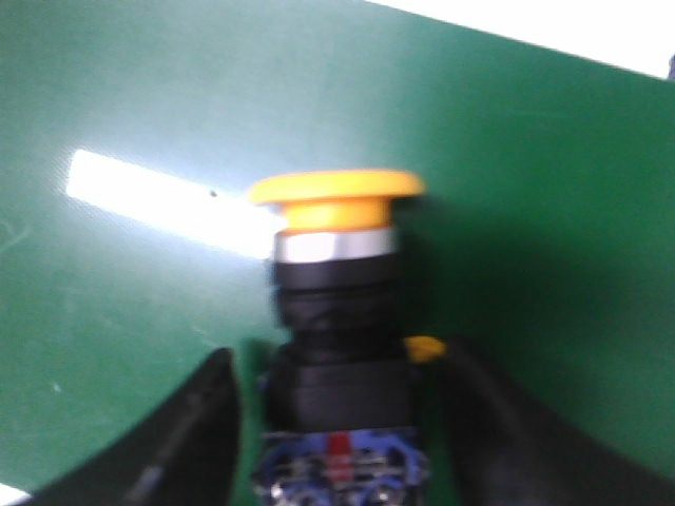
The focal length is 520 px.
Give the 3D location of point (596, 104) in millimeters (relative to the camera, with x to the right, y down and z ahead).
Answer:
(67, -35, 133)

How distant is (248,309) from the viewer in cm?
13.7

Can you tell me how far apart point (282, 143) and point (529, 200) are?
6.6 cm

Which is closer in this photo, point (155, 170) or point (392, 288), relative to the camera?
point (392, 288)

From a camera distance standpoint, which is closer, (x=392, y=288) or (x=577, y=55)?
(x=392, y=288)

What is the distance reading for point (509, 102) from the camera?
0.134 meters

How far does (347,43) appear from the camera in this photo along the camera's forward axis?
0.136m

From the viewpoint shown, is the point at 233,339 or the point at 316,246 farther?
the point at 233,339

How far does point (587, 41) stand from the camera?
0.142m

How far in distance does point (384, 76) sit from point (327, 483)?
0.319ft

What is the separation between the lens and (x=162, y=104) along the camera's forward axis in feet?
0.454

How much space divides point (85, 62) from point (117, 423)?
0.096m

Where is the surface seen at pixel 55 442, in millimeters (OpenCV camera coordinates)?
(-74, 54, 139)

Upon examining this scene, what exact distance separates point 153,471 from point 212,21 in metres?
0.112

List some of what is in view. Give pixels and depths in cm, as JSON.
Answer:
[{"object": "switch", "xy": [338, 348], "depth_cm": 10.2}]

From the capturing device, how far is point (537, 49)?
0.134 m

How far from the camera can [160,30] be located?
13.9 cm

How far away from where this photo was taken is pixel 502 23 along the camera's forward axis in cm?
14.2
